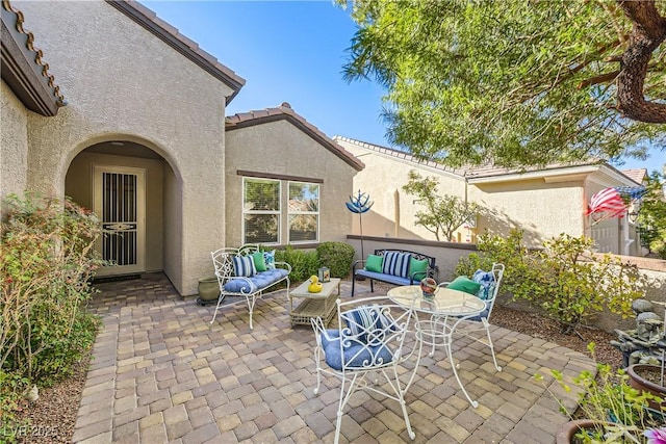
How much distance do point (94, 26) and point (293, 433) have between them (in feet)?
24.3

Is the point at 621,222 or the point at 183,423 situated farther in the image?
the point at 621,222

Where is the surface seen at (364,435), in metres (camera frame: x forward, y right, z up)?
(2.42, 0.29, -1.93)

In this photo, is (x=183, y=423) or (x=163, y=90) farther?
(x=163, y=90)

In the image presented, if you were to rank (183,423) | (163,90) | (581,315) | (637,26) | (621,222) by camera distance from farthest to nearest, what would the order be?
(621,222) → (163,90) → (581,315) → (183,423) → (637,26)

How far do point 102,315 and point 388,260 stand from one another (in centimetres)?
599

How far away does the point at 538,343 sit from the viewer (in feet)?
13.8

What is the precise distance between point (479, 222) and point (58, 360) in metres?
11.6

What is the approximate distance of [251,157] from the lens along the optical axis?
7227 mm

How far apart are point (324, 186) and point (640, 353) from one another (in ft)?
24.3

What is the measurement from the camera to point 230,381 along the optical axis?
10.5 ft

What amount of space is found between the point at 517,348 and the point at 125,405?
510 centimetres

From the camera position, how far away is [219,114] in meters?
6.28

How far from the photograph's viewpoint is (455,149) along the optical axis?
3.88 meters

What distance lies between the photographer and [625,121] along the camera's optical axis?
393 cm

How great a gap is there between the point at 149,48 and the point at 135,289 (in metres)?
5.53

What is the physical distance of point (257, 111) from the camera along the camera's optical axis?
24.3 ft

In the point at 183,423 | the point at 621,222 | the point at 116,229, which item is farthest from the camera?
the point at 621,222

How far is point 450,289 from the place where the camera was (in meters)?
4.16

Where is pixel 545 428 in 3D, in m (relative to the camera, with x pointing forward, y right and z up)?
(2.51, 1.99, -1.94)

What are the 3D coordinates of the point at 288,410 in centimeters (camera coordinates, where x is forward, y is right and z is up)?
(273, -45, -192)

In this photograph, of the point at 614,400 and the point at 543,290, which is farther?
the point at 543,290

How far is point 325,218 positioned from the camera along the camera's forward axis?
8867 mm
